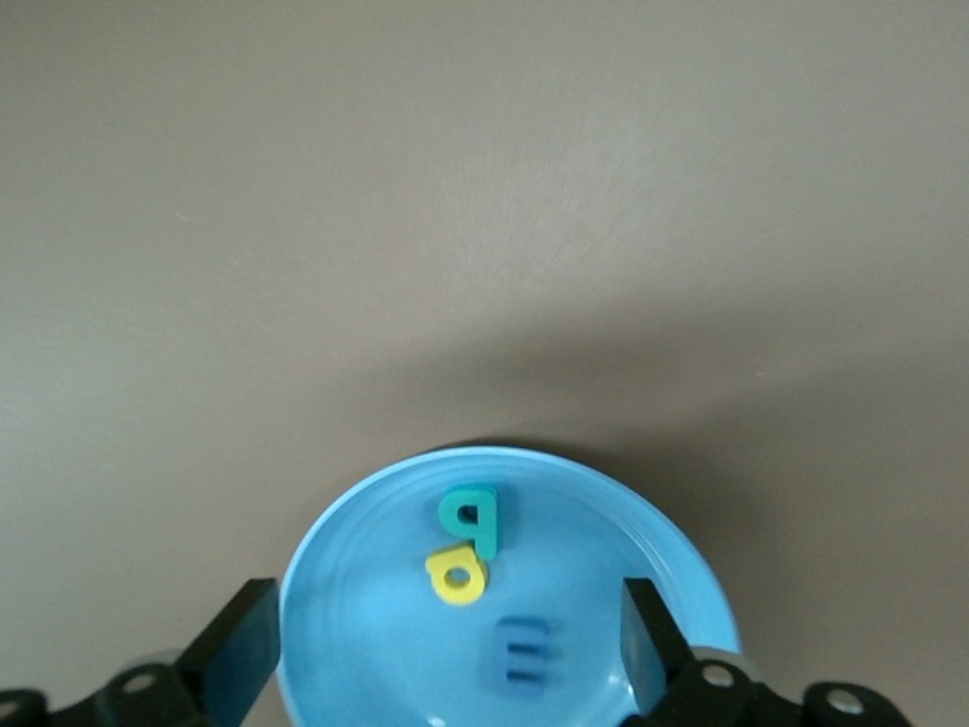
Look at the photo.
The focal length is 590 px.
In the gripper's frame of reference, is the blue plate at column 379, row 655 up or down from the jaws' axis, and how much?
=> 7.9 cm down
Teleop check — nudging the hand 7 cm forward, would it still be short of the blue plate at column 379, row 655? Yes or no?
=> yes
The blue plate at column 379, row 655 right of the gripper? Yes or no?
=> no
